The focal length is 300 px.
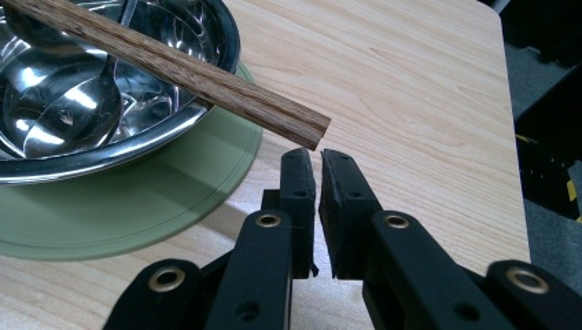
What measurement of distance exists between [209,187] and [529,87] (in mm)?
1563

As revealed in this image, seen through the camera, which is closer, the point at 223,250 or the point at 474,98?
the point at 223,250

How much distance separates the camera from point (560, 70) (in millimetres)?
1378

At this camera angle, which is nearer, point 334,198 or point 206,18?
point 334,198

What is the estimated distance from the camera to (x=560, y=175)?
1011mm

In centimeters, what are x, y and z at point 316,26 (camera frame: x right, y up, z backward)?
(2.1, 11.1, -24.0)

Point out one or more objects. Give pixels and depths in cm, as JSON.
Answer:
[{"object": "sticks", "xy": [312, 134], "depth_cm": 8.9}]

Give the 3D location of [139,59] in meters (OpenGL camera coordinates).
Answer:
(-0.048, 0.033, -0.094)

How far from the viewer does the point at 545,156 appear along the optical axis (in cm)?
103.2

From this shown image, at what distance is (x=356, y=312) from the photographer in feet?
0.427

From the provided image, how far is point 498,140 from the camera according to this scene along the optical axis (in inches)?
8.30

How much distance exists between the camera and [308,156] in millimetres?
104

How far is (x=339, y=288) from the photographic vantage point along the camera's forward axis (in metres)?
0.134

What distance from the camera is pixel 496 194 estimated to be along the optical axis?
0.603 ft

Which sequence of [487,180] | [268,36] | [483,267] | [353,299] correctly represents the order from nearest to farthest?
[353,299] → [483,267] → [487,180] → [268,36]

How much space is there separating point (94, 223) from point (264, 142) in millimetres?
89

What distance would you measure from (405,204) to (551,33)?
5.576 feet

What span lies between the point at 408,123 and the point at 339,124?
5.1 centimetres
